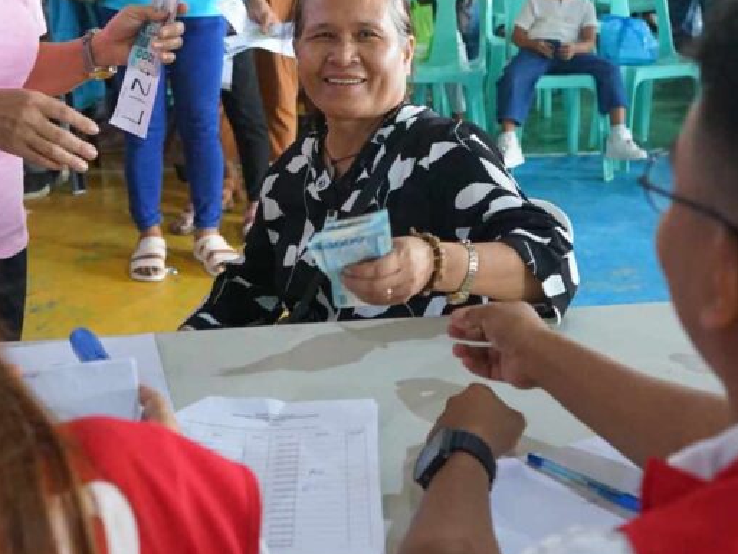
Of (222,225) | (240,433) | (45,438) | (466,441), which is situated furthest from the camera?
(222,225)

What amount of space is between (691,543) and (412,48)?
4.75 ft

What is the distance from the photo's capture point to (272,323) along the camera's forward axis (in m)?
1.92

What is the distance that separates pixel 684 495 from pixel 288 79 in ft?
11.8

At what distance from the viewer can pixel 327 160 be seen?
190cm

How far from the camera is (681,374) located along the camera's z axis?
4.71 ft

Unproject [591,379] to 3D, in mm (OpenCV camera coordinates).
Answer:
(245, 112, 1191)

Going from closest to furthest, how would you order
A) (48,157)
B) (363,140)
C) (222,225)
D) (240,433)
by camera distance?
(240,433) → (48,157) → (363,140) → (222,225)

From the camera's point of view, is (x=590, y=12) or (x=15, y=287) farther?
(x=590, y=12)

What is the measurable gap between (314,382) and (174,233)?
9.77 ft

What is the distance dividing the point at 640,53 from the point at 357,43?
149 inches

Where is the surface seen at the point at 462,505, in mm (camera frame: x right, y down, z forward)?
(86, 209, 1005)

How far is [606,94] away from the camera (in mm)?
5172

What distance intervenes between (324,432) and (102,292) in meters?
2.59

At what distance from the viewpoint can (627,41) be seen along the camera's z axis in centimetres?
532

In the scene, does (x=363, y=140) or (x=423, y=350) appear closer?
(x=423, y=350)

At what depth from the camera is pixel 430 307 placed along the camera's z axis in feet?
5.80

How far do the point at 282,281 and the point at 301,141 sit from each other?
265mm

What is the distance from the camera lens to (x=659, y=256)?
787 millimetres

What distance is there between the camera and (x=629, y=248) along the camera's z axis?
3.98m

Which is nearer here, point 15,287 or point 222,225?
point 15,287

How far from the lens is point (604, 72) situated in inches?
203

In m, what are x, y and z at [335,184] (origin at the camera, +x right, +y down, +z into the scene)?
(-0.06, -0.16, 1.83)
